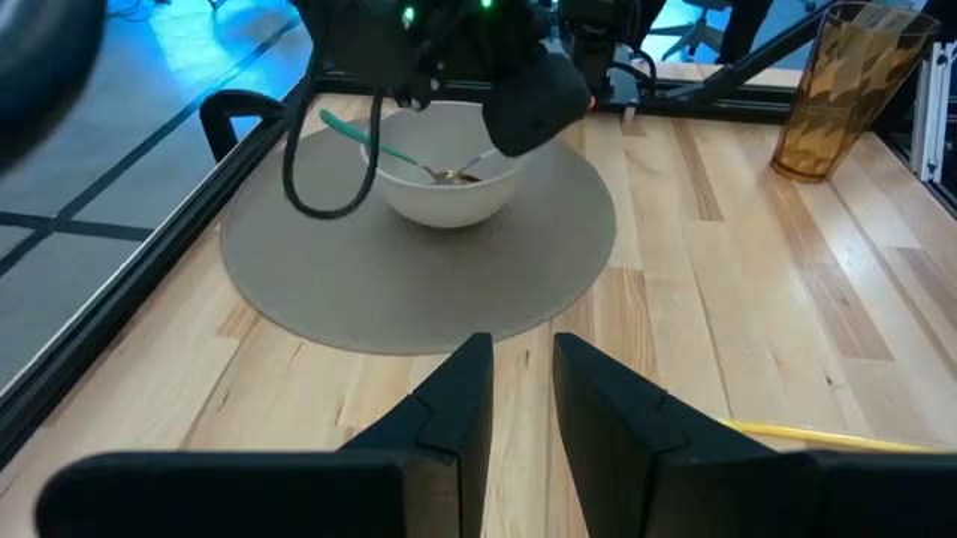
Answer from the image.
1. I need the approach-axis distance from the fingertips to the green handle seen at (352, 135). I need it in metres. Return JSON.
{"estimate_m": 0.352}
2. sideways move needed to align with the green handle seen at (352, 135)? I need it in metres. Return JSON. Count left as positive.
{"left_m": 0.127}
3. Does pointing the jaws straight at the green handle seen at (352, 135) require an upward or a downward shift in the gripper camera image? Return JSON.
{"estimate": "up"}
